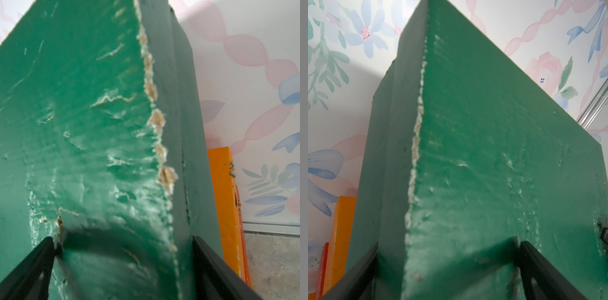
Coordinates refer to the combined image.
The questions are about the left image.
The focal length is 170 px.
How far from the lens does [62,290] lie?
0.099 m

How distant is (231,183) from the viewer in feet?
0.917

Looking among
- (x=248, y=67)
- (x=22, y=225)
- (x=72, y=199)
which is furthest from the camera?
(x=248, y=67)

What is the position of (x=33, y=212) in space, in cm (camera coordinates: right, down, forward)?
(-8.1, 4.1, 10.7)

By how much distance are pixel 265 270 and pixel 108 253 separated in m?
0.546

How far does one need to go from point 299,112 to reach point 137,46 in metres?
0.371

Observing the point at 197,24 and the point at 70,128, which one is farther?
the point at 197,24

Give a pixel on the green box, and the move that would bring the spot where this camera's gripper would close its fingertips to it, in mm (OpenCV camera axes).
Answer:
(52, 130), offset (-42, -61, -5)

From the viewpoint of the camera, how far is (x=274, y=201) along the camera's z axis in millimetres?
481

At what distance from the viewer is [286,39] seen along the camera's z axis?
0.269m

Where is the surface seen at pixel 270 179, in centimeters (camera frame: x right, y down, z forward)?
(27.6, 6.4, 43.6)

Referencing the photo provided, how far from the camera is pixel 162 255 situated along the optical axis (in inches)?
2.94

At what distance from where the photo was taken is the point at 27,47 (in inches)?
3.74

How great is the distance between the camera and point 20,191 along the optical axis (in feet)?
0.368

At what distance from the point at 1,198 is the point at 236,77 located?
0.361m

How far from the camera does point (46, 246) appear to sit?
75 millimetres

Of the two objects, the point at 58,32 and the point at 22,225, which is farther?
the point at 22,225

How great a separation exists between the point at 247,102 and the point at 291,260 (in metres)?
0.395
